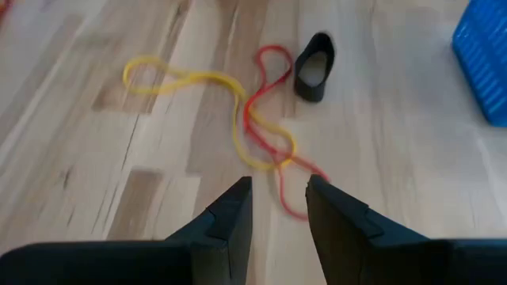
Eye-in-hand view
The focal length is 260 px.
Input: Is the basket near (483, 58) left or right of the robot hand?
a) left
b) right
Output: b)
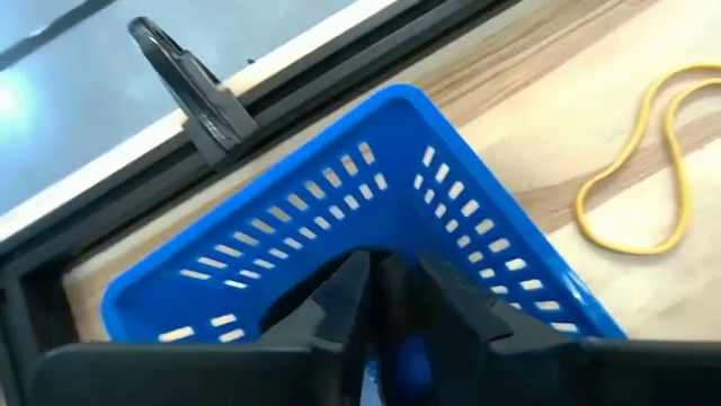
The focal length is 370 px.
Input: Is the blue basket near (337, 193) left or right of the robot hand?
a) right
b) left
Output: b)
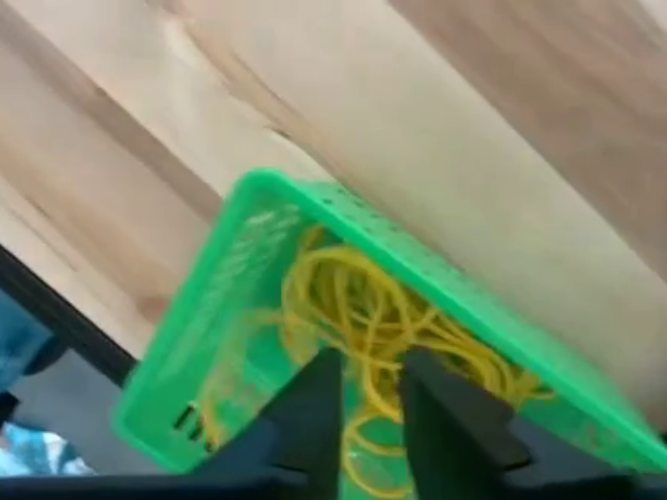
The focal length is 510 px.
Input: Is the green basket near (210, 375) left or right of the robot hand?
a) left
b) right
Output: a)
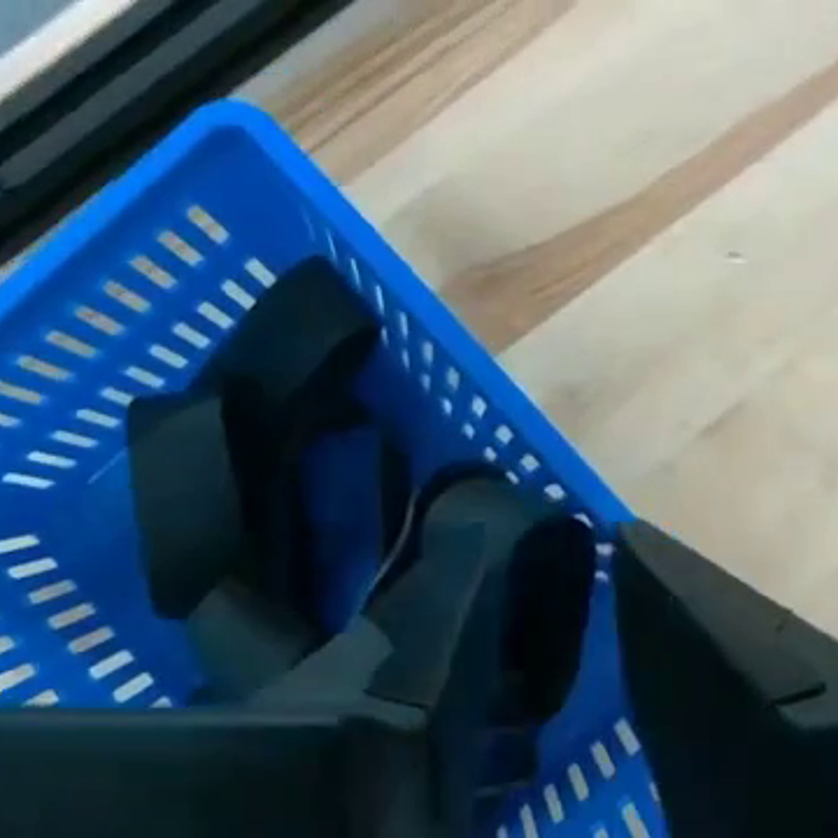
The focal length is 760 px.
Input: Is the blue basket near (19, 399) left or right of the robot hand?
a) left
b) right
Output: a)
